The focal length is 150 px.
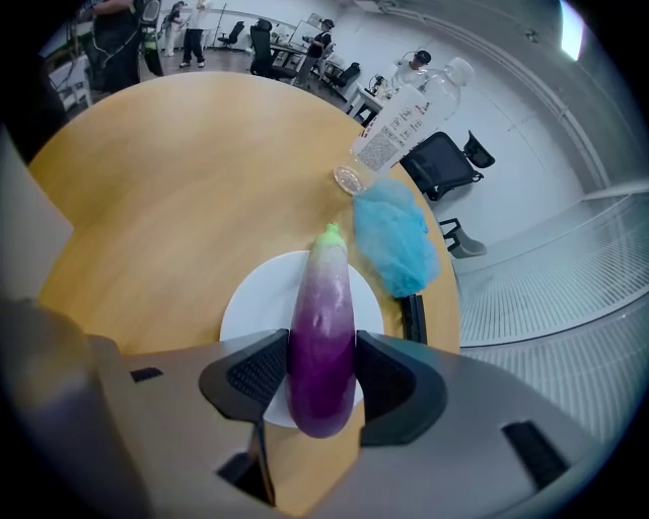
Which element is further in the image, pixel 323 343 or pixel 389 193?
pixel 389 193

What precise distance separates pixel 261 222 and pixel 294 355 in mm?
122

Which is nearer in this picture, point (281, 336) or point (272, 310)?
point (281, 336)

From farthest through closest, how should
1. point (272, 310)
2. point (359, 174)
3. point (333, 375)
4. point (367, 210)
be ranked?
point (359, 174)
point (367, 210)
point (272, 310)
point (333, 375)

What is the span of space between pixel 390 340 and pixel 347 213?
177 millimetres

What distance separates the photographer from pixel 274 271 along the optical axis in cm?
12.6

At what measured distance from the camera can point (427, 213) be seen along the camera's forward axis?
423 millimetres

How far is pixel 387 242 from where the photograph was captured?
0.169m

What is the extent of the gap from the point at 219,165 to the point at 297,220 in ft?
0.374

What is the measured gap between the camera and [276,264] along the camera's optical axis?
0.129 meters

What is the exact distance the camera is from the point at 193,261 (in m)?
0.104

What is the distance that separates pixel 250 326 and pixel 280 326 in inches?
0.91

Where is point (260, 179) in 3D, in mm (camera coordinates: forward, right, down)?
(161, -76, -92)

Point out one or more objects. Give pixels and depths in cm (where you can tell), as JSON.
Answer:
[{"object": "blue cloth", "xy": [397, 238], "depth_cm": 17.4}, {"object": "white plate", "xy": [254, 295], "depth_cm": 11.3}, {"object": "clear bottle", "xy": [406, 110]}, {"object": "eggplant", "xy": [322, 334], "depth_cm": 8.3}]

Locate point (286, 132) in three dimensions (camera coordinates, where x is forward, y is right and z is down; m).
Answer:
(0.218, -0.067, -0.218)

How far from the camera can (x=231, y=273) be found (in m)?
0.117

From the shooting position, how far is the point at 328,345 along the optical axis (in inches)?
3.20

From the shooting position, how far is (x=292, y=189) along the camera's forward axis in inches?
7.09
